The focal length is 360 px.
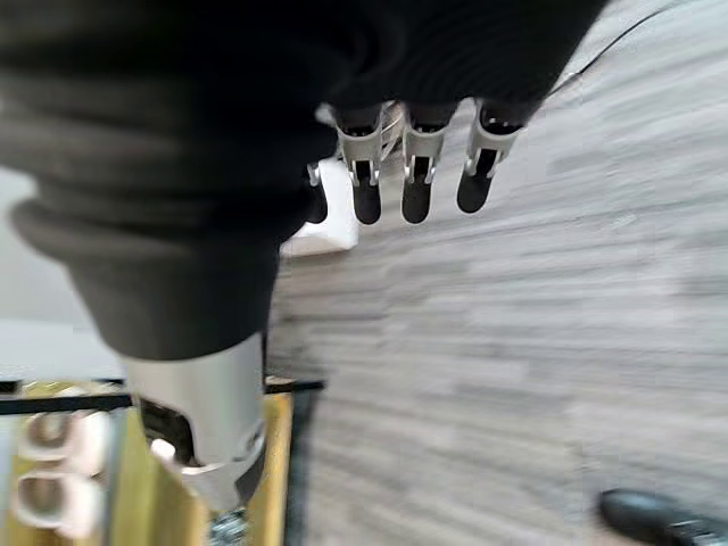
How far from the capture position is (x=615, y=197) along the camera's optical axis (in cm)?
58.4

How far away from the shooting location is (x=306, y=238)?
0.975m

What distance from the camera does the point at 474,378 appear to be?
26.00 inches

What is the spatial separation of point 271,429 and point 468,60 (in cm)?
91.6

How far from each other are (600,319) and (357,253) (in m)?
0.556

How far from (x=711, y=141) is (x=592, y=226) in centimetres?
19.6

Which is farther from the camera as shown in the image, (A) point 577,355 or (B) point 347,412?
(B) point 347,412

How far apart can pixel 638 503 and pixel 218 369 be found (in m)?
0.655

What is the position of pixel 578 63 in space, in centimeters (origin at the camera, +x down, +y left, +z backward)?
(-43.8, -44.7, -68.1)

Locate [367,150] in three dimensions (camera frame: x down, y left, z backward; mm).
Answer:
(-58, -9, -147)

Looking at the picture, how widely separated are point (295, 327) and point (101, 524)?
0.605m

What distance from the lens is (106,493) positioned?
0.574 meters

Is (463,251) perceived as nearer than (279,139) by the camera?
No

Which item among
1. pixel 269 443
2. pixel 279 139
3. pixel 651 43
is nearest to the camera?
pixel 279 139

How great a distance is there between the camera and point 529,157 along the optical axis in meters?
0.697

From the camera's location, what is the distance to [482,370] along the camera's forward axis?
25.75 inches

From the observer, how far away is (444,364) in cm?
70.8

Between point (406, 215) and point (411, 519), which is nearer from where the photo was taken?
point (406, 215)

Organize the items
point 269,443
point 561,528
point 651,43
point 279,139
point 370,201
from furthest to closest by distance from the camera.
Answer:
point 269,443 → point 651,43 → point 561,528 → point 370,201 → point 279,139

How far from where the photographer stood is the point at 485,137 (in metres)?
0.134

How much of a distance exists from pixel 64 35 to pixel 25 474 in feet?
3.044

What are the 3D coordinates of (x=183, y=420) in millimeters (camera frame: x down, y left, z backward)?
(22, 27, -59)

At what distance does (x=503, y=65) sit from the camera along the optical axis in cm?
6.5
